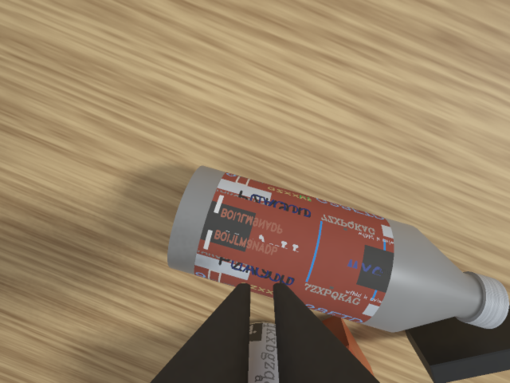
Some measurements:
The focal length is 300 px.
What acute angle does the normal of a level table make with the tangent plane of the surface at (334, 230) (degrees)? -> 42
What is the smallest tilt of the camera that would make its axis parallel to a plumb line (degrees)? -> 14
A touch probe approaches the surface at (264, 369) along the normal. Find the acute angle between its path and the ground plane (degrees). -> 0
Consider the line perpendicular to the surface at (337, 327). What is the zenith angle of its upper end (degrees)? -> 90
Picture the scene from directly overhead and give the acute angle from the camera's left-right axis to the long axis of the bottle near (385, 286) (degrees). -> 15
